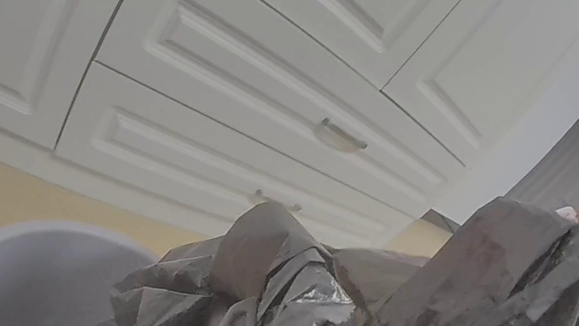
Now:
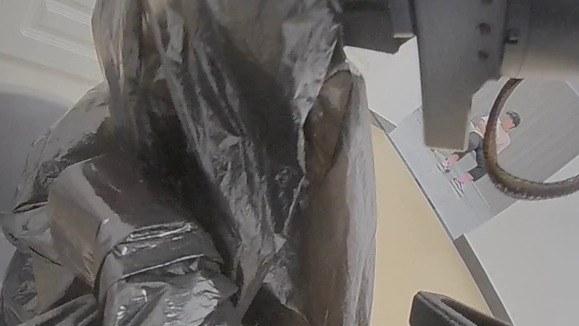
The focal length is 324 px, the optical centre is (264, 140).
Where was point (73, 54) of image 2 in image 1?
[143, 170]
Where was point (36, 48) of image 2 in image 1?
[106, 161]
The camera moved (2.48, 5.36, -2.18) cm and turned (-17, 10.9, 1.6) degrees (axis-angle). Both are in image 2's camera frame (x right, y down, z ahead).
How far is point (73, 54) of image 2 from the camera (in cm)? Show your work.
In image 1: (143, 170)
Lens distortion: too large to triangulate
Estimated depth ≈ 49.4 cm
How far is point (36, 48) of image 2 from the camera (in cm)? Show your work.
In image 1: (106, 161)
Lens distortion: too large to triangulate
Estimated depth ≈ 45.4 cm
